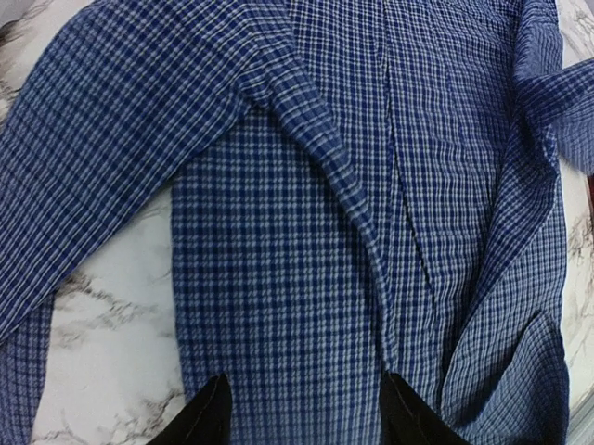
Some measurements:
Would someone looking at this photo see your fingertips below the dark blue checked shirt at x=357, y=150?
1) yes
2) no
1)
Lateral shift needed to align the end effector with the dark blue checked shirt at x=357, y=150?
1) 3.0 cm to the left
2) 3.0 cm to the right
2)
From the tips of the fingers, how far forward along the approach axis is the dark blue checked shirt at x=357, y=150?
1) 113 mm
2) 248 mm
1)
